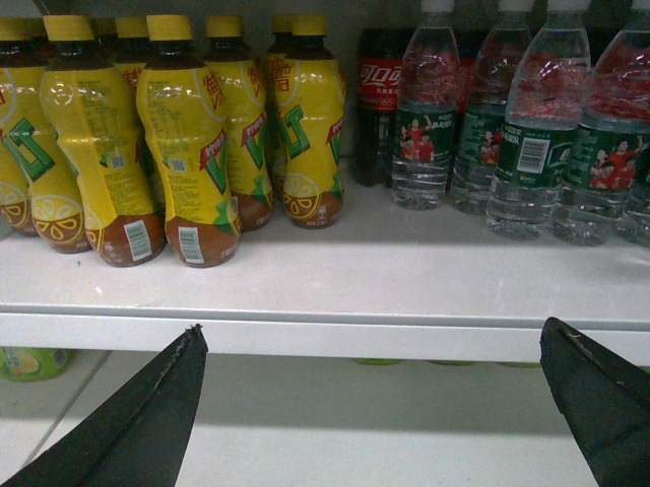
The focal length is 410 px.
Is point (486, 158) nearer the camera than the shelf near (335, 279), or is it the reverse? Of the shelf near (335, 279) and point (486, 158), the one nearer the lens is the shelf near (335, 279).
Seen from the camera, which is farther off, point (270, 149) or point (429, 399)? From the camera's viewpoint, the farther of point (270, 149) and point (429, 399) is point (429, 399).
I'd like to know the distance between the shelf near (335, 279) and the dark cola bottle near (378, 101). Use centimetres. In the real scene, the shelf near (335, 279) and the dark cola bottle near (378, 101) are separated by 23.9 cm, point to point.
